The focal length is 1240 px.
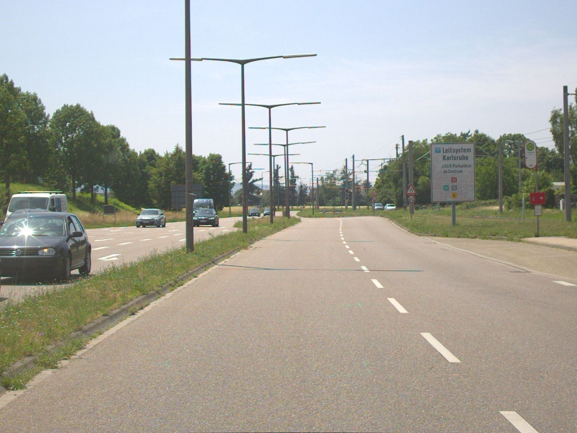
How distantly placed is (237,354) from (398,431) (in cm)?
472

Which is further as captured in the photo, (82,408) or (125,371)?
(125,371)

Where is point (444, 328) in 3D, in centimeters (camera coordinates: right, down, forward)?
(201, 144, 1595)

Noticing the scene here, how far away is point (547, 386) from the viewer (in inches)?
422

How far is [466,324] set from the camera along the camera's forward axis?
1659cm

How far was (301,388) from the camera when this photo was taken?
10.6 m

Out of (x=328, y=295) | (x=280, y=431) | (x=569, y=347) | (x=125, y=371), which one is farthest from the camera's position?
(x=328, y=295)

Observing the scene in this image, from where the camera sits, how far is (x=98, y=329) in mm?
14775

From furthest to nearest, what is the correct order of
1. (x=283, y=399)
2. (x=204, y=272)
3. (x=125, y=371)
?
1. (x=204, y=272)
2. (x=125, y=371)
3. (x=283, y=399)

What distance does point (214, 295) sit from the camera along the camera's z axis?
2168cm

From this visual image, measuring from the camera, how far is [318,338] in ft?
47.8

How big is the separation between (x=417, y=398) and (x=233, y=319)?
7190mm

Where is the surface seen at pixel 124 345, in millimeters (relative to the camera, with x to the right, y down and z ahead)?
(-1814, 1422, 13666)

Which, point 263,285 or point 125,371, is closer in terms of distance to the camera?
point 125,371

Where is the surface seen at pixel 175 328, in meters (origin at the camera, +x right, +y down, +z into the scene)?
(-1.43, 1.41, 15.70)

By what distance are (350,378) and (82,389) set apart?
7.88 ft

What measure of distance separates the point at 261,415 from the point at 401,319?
8.39 metres

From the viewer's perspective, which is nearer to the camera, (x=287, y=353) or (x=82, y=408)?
(x=82, y=408)

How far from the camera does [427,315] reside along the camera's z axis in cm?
1778

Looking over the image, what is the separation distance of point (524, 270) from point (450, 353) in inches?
760

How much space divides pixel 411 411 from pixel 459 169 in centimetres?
5851

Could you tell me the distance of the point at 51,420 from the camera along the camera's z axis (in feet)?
29.2

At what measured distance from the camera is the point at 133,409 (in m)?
9.45
